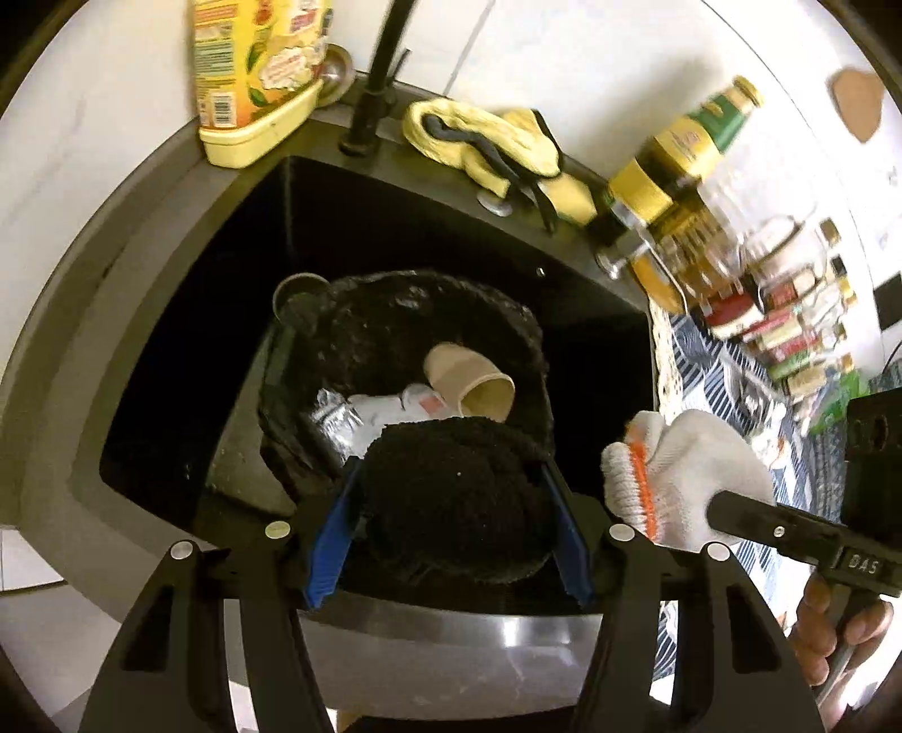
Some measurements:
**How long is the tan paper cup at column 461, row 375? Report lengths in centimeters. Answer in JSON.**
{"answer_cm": 10.4}

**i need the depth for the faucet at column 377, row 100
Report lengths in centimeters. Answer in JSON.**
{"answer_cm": 22.0}

